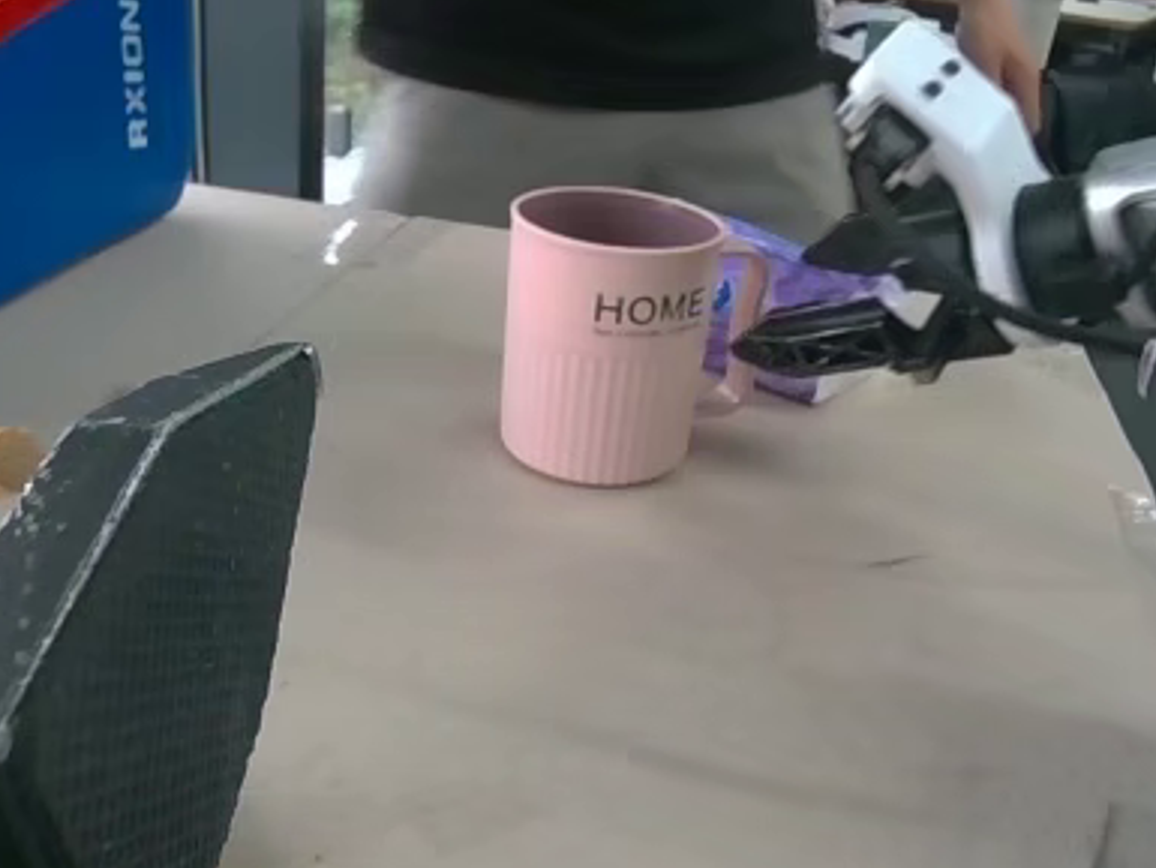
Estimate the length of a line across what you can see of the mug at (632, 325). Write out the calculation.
Actual size ≈ 11.5 cm
Edge pixels: (624, 489), (639, 192)
Size in the image = sqrt((639 - 624)^2 + (489 - 192)^2) = 297 px
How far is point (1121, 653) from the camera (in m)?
0.36
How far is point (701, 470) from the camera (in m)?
0.45
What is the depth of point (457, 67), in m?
0.86
